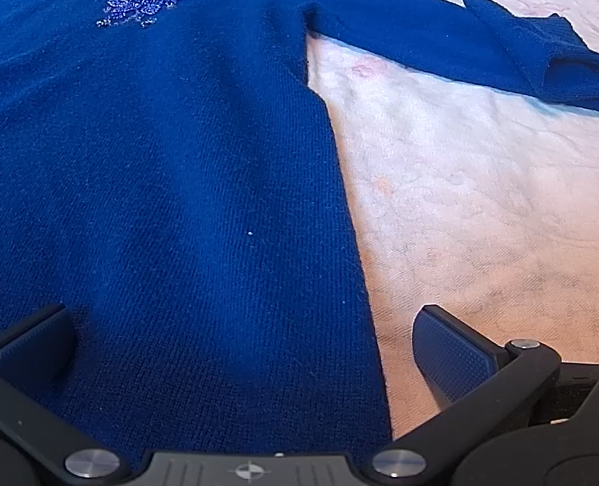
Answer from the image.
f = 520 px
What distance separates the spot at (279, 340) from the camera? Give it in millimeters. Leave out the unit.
130
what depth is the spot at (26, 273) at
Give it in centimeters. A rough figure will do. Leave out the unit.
13
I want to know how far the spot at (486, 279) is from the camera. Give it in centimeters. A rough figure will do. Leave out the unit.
17
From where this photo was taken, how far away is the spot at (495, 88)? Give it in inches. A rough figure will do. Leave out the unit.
10
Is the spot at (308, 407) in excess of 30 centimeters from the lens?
Nope.
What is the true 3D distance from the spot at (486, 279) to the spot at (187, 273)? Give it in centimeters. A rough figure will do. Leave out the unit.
10
